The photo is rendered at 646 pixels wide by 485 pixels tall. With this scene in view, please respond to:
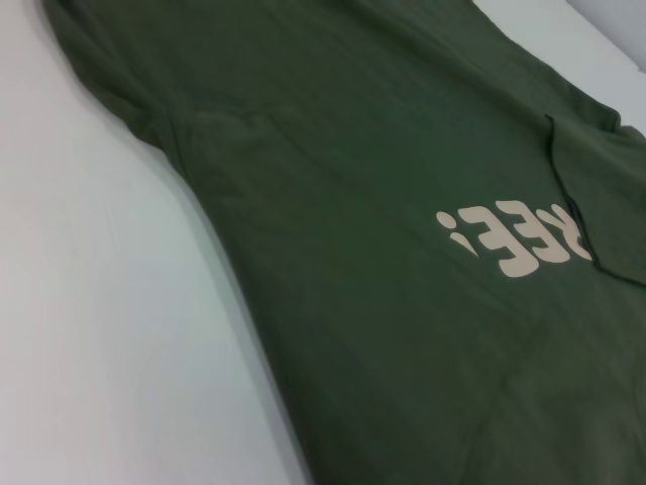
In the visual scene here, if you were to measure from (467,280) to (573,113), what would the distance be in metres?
0.328

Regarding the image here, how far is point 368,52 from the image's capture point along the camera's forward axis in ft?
1.539

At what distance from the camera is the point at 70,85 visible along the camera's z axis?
29.7 centimetres

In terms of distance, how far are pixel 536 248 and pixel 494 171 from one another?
71 millimetres

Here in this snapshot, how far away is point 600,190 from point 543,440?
0.271 metres

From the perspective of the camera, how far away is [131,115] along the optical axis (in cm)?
29.6

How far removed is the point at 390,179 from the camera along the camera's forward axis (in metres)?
0.360

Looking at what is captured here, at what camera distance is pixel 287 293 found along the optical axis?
26.3 centimetres

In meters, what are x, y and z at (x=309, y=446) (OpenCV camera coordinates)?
(-0.003, 0.072, 0.223)

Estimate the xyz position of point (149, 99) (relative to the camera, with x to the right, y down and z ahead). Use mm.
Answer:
(-81, -72, 303)

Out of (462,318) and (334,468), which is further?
(462,318)

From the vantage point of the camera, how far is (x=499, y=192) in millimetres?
410

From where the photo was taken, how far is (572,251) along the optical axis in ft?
1.313

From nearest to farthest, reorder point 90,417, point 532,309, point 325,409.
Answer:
point 90,417
point 325,409
point 532,309

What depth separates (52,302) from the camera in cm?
21.6

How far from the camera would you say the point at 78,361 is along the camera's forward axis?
0.206 meters

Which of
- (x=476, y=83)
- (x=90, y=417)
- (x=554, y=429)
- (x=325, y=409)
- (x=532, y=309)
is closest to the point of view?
(x=90, y=417)

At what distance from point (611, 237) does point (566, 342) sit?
14.2 cm

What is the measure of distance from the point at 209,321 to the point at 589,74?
63.0 centimetres

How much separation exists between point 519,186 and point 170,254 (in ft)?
0.887

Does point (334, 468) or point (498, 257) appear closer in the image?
point (334, 468)

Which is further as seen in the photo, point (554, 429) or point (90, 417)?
point (554, 429)

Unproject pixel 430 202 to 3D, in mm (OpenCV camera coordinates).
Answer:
(67, -26, 363)
